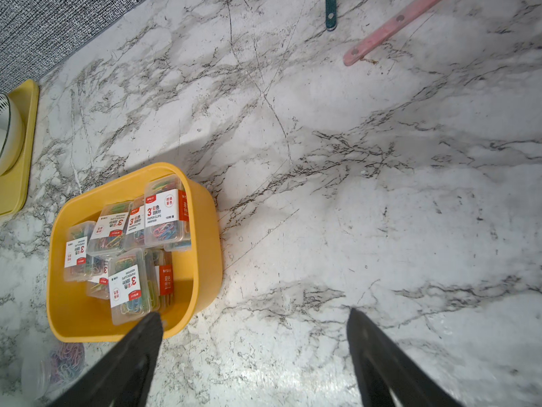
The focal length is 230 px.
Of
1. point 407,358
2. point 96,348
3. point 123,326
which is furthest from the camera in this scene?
point 96,348

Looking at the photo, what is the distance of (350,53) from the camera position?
0.807 ft

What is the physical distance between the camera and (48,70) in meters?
0.515

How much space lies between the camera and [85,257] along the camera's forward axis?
28.2 cm

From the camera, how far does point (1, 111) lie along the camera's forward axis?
0.520 metres

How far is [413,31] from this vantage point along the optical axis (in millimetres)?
233

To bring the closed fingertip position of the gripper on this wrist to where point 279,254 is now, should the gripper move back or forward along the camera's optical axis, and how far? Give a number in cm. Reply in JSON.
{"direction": "forward", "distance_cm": 15.3}

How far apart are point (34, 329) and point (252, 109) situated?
0.527m

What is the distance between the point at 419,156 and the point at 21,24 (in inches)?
29.59

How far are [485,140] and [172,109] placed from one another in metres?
0.370

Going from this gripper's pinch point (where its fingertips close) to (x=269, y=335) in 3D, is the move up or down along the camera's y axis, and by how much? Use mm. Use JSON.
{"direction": "down", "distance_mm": 80}

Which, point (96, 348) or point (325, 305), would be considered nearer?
point (325, 305)

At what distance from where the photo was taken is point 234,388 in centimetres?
24.7

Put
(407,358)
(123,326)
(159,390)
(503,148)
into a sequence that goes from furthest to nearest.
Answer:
(159,390) > (123,326) > (503,148) > (407,358)

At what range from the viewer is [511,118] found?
0.651ft

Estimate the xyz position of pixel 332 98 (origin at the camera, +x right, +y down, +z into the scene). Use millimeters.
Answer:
(67, -108, 253)

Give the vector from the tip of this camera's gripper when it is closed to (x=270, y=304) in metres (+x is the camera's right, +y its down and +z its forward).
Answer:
(0.005, 0.052, 0.149)

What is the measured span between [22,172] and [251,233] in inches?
22.36

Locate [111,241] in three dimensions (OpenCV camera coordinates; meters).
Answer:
(-0.208, 0.046, 0.282)

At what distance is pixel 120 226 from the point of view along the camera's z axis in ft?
0.940

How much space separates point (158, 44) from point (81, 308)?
1.331ft

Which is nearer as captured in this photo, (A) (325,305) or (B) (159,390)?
(A) (325,305)

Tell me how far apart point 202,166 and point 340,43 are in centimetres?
21.4

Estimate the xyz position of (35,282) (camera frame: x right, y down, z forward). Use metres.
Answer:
(-0.451, 0.141, 0.406)

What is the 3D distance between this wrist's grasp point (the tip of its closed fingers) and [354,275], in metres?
0.152

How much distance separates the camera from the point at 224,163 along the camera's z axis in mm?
291

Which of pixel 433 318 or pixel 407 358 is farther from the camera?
pixel 433 318
